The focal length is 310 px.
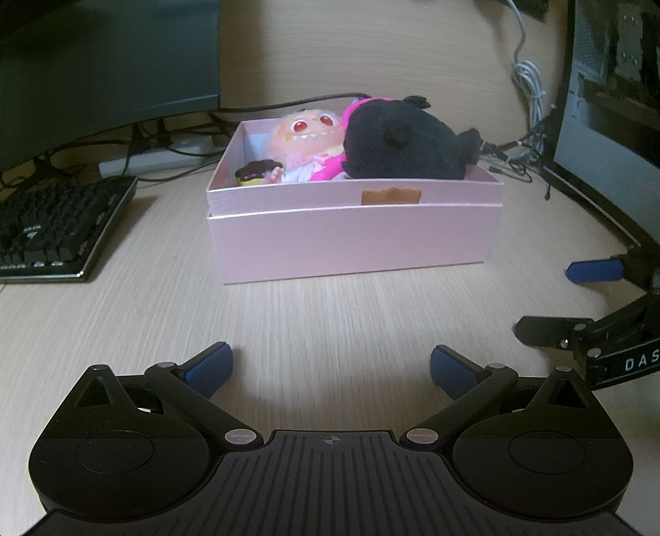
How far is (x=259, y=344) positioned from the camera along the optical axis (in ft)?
0.536

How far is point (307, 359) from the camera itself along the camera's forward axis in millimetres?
157

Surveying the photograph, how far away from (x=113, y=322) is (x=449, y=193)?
236mm

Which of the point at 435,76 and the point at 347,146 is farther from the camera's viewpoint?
the point at 435,76

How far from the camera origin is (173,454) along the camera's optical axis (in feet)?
0.164

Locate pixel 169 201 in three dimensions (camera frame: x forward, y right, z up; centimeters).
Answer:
(29.8, -17.6, 7.8)

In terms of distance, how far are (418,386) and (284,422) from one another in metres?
0.069

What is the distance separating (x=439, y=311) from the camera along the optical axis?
18.6 centimetres

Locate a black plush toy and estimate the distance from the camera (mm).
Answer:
(404,144), 167 mm

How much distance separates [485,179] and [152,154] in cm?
41.6

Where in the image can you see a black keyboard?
[54,223]

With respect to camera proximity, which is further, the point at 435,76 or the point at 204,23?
the point at 435,76

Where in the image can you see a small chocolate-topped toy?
(258, 173)

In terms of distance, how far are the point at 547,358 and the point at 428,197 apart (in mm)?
129

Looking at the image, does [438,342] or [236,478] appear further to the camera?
[438,342]

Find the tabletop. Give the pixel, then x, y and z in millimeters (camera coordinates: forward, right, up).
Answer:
(330, 313), at (184, 0, -24)

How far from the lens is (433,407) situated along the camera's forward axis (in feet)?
0.445

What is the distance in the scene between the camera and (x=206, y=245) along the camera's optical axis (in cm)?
23.5

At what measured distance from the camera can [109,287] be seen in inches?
7.52

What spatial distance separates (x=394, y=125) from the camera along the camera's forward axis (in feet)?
0.542

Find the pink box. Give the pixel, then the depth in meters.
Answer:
[355, 239], 0.192 meters

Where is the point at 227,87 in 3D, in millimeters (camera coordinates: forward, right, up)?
(380, -152, 276)
